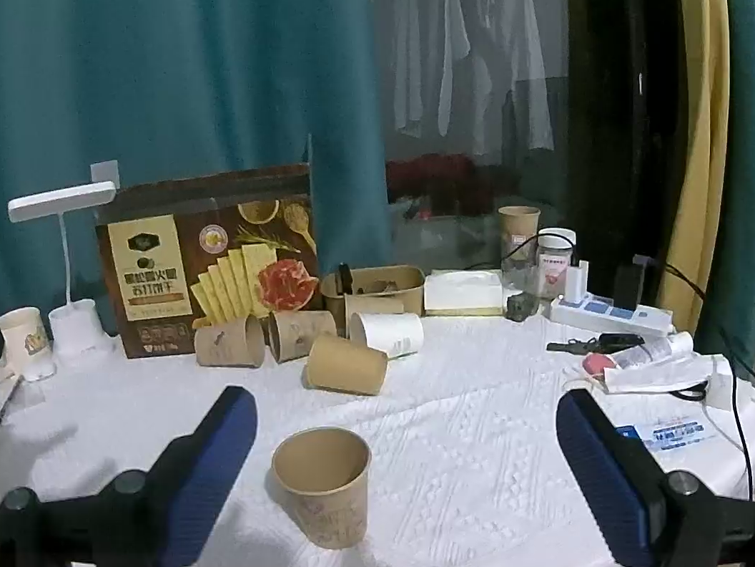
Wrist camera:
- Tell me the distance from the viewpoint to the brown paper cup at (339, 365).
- Approximately 501 mm.
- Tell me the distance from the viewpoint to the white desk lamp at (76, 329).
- Approximately 571 mm.
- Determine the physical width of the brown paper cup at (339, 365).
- Approximately 60 mm.
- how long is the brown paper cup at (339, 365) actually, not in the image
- I'd say 91 mm.
